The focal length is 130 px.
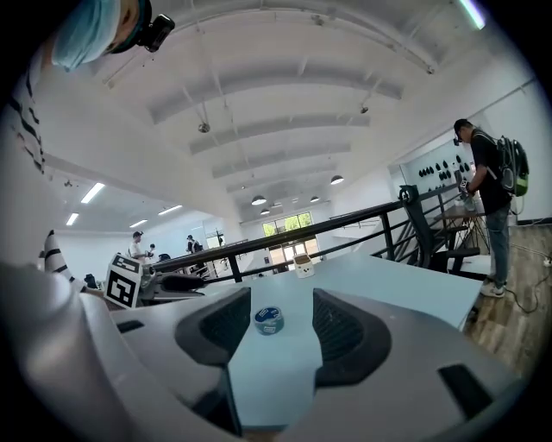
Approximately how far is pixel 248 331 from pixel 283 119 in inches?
160.94

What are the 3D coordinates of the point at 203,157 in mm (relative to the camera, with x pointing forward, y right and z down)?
(3357, -2180, -1933)

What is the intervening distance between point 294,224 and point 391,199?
4.407 metres

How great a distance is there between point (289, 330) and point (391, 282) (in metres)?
0.406

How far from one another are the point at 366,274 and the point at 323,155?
5.213m

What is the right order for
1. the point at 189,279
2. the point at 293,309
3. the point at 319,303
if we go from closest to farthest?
the point at 319,303 < the point at 189,279 < the point at 293,309

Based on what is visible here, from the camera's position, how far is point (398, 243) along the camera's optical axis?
103.4cm

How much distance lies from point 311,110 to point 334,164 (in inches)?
124.56

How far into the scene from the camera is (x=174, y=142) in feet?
8.025

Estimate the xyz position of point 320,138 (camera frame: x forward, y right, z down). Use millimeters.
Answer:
(3884, 1462, -2857)

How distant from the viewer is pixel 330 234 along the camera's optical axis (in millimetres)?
7281

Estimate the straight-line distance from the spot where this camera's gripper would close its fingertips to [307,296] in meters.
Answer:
0.478

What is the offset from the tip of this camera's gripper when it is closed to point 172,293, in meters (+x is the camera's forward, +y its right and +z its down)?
(0.081, -0.188, 0.080)

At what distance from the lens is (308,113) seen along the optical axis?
286.6 cm

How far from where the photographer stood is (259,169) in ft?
15.452

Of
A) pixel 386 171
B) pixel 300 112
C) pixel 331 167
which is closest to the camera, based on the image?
pixel 300 112

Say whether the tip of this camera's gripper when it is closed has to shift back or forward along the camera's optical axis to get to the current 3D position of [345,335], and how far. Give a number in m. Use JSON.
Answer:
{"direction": "back", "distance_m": 0.044}

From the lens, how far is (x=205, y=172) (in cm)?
401.3

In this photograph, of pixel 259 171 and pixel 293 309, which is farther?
pixel 259 171

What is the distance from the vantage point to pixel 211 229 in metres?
5.372

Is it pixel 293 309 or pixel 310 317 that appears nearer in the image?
pixel 310 317

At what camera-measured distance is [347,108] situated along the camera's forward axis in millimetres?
2699

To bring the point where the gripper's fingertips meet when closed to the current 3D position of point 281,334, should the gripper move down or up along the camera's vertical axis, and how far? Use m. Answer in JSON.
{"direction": "down", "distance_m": 0.270}

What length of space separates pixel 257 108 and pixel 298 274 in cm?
345.9

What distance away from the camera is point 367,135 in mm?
3606

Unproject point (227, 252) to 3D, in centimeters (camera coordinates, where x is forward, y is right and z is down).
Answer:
(97.2, -39.2, 23.4)

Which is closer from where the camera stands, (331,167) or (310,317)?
(310,317)
